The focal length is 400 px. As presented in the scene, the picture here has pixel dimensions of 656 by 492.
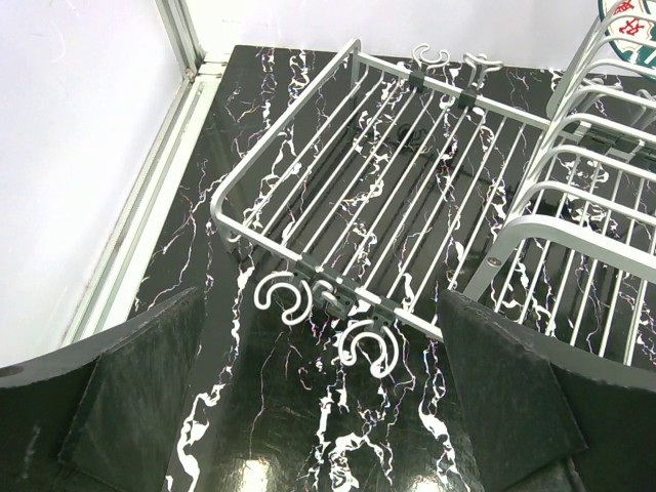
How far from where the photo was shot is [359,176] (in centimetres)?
50.5

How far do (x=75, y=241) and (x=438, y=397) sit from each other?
427mm

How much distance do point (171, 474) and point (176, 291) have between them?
0.573 feet

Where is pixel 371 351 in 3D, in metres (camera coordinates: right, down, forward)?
(0.042, 0.100, 0.397)

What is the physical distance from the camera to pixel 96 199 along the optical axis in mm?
480

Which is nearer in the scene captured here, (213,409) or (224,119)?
(213,409)

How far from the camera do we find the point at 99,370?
0.078 m

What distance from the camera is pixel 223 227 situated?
0.404 meters

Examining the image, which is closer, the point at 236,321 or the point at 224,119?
the point at 236,321

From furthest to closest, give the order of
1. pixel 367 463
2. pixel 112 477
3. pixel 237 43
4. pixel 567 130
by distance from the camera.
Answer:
pixel 237 43 > pixel 567 130 > pixel 367 463 > pixel 112 477

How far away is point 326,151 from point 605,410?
49.0 centimetres

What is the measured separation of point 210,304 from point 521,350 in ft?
1.227

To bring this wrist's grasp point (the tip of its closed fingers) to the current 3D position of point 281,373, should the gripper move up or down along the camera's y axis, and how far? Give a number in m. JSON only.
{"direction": "down", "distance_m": 0.100}

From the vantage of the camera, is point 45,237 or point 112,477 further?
point 45,237

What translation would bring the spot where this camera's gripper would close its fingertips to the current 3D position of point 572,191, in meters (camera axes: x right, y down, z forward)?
(0.124, -0.049, 0.050)

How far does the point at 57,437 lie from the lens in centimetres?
6.6

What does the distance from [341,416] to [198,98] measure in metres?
0.493

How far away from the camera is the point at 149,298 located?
425 millimetres

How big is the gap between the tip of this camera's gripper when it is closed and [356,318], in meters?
0.270

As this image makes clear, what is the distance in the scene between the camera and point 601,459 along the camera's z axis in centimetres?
6.5

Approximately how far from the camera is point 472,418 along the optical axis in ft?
0.385

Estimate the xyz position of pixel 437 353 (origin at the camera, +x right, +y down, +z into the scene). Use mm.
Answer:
(107, 102, 395)

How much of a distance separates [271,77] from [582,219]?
464 millimetres

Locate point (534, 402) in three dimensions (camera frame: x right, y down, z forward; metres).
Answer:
(0.043, 0.032, 0.083)

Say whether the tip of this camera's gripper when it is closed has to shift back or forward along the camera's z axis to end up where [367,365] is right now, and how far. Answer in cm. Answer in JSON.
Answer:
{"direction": "forward", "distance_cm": 24.0}

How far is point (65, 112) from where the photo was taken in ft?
1.359

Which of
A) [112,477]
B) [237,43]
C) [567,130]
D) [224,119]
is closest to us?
[112,477]
